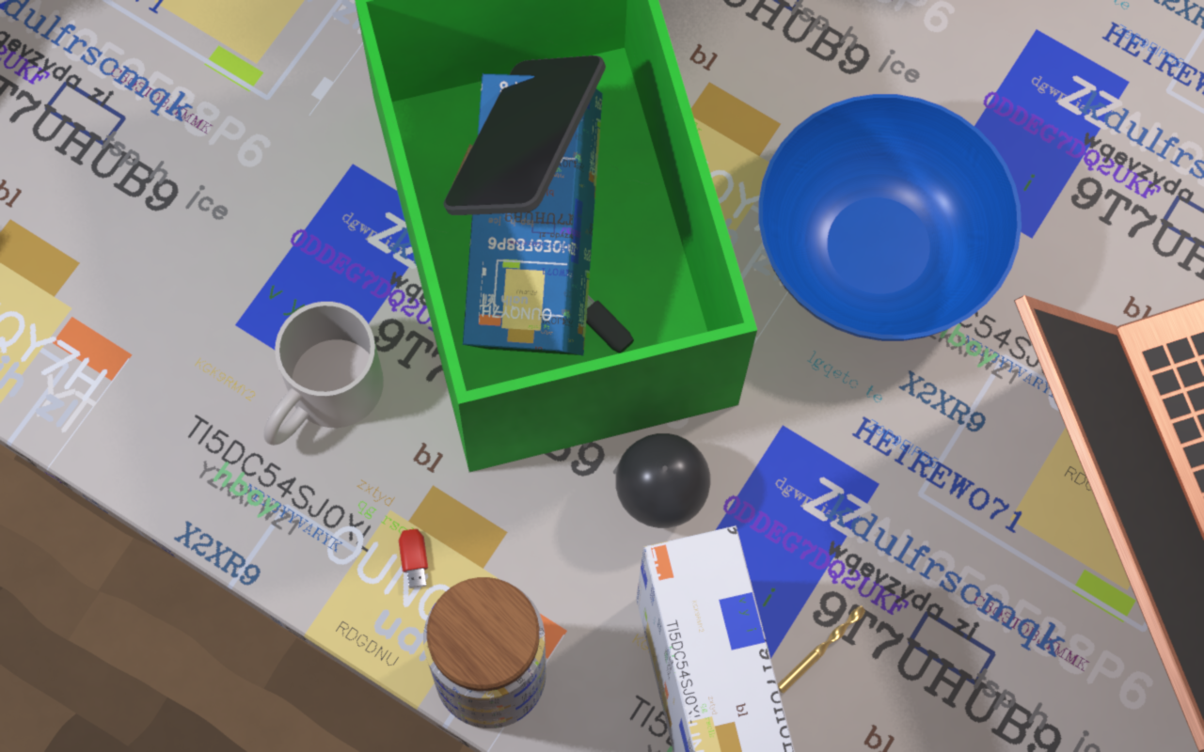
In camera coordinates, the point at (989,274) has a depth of 1.63 m.
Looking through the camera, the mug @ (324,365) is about 1.64 m away.
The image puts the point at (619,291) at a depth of 1.66 m.
